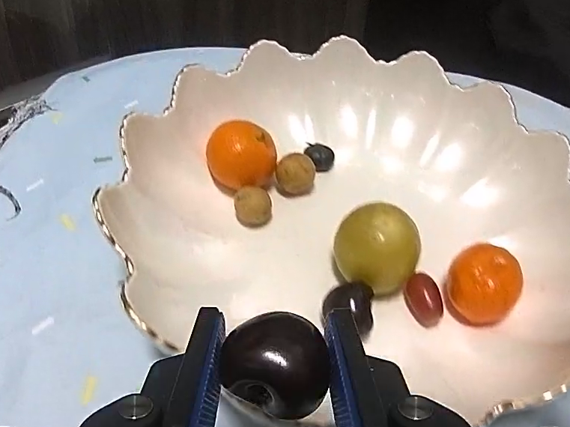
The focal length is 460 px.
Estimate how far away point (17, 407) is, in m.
0.193
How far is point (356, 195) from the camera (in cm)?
30.6
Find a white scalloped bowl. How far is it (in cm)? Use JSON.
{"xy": [439, 150], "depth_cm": 31.6}
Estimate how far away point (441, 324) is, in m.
0.237
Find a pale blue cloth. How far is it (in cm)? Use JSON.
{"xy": [15, 332], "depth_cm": 22.1}
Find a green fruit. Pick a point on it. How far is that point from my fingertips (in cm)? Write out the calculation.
Where the fingertips would meet: pixel (272, 328), depth ≈ 13.1 cm
Green fruit: pixel (377, 244), depth ≈ 22.8 cm
Forward = object depth − fingertip depth = 22.8 − 13.1 = 9.7 cm
Right of the fingertips ≈ 5.2 cm
Down from the fingertips ≈ -1.7 cm
Distance = √(forward² + right² + down²) = √(9.7² + 5.2² + (-1.7)²) = 11.1 cm
